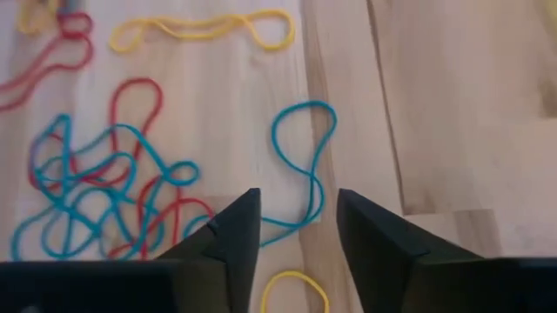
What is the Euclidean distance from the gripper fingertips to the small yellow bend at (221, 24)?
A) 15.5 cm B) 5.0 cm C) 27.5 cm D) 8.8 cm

A

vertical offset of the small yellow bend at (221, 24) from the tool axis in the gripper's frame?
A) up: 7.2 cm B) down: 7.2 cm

A

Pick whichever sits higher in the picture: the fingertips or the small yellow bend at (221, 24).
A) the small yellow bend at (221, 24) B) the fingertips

A

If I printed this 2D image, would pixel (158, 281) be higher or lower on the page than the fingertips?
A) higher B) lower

B

